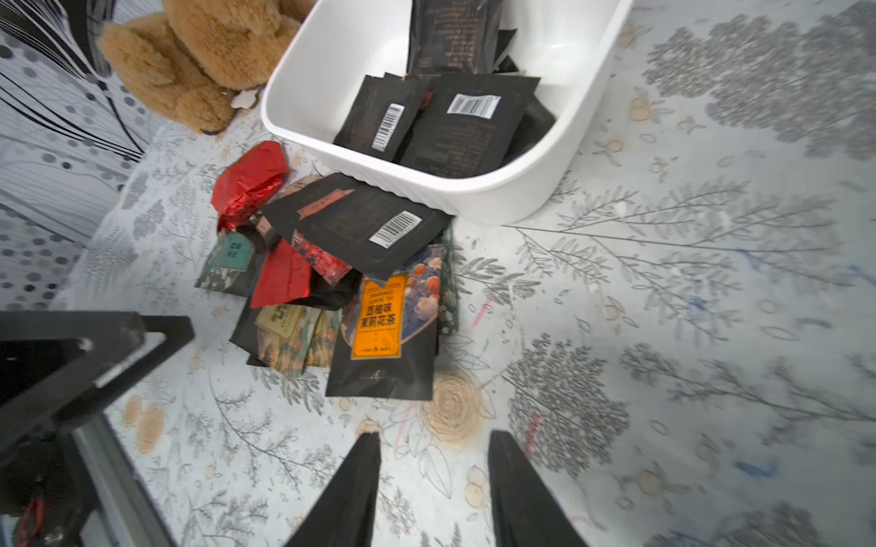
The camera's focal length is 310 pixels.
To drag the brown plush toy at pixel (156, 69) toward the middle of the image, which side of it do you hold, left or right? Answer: Right
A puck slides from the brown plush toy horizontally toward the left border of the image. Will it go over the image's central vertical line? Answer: No
